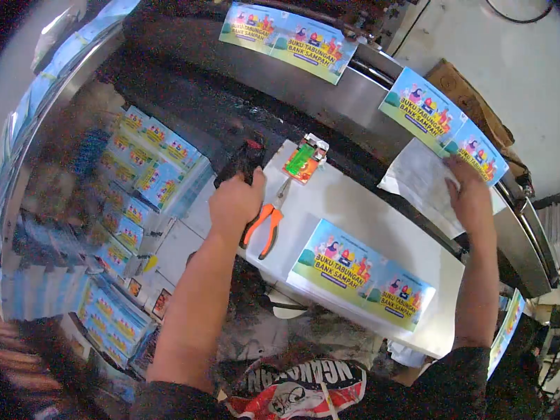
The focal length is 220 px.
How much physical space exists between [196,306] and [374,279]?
32.3cm

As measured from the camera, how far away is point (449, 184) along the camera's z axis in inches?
11.47

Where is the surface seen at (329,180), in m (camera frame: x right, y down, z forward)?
(0.098, -0.059, 0.417)

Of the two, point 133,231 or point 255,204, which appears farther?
point 133,231

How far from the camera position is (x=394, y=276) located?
1.196 feet

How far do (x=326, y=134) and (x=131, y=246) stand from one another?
37.84 inches

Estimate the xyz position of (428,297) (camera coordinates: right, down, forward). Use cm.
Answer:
(32.0, 19.1, 36.0)

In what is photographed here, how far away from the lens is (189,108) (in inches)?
35.08

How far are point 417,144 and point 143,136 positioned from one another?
1.09 m

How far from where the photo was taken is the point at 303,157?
1.338ft

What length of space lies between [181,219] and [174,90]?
0.66 m

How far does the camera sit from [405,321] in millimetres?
351

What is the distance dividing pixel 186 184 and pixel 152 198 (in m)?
0.18

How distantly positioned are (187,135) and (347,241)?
85.8 centimetres

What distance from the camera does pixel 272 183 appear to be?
40.2cm

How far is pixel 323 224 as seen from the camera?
1.251 ft

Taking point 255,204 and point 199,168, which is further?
point 199,168

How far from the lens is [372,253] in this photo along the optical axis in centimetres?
37.1

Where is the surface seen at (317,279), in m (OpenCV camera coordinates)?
(0.065, 0.125, 0.367)

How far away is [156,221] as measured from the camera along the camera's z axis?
0.91 metres
